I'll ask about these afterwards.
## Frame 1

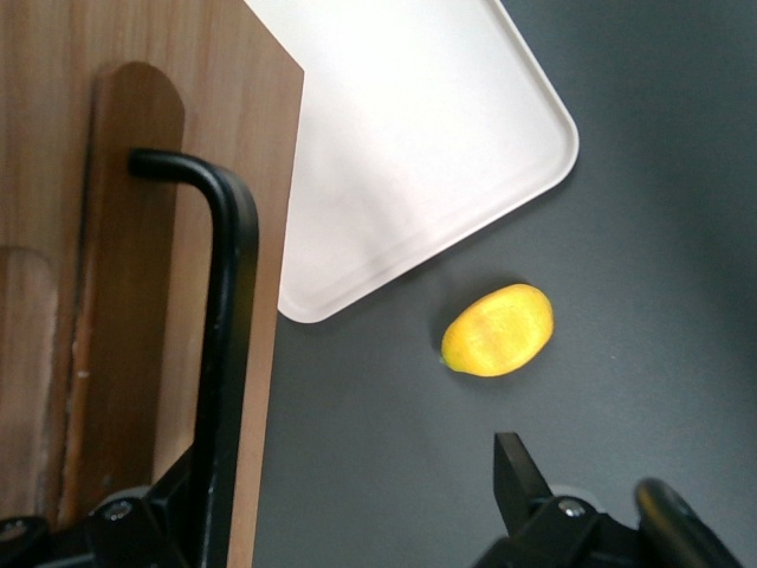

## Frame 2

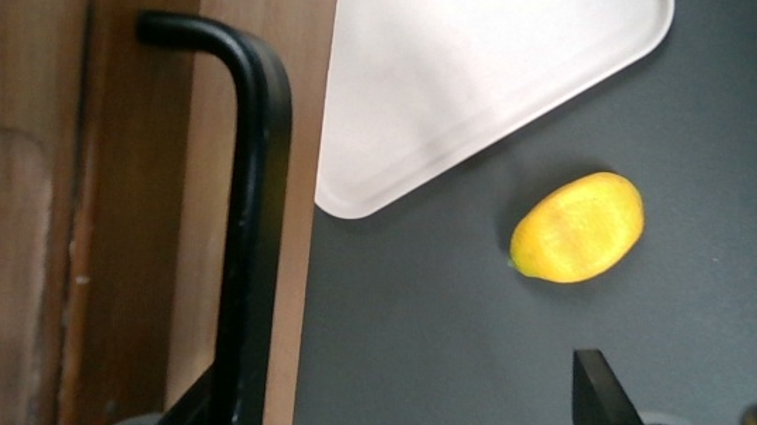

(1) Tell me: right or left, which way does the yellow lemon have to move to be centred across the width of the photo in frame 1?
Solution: left
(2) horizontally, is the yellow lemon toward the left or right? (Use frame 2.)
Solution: right
